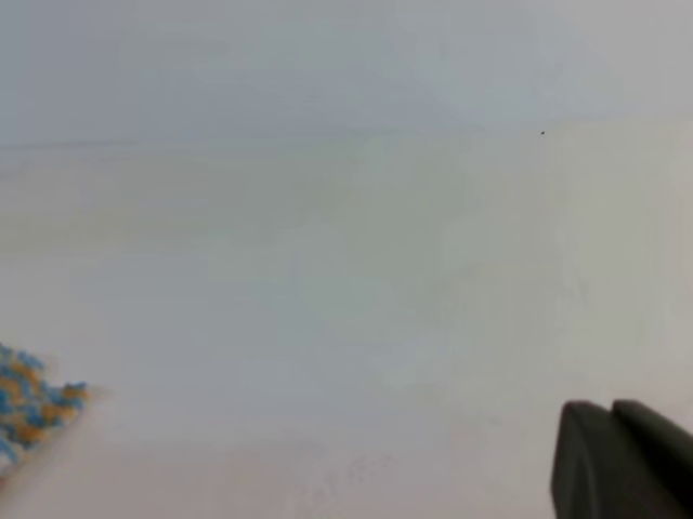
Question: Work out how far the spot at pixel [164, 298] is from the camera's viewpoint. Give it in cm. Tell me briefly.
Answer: It's about 38.0 cm away.

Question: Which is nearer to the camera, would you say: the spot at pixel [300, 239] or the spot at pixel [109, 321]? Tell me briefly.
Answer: The spot at pixel [109, 321].

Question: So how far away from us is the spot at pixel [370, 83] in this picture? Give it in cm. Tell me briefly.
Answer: I'd say 51.2 cm.

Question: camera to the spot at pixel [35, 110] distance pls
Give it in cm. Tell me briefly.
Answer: I'd say 51.3 cm.

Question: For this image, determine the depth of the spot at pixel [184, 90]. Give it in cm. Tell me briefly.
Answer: Close to 50.7 cm.

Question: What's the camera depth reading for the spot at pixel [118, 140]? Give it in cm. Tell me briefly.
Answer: 52.9 cm, roughly.

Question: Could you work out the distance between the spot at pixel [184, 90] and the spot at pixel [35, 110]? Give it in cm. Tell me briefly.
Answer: About 14.4 cm, straight-line.

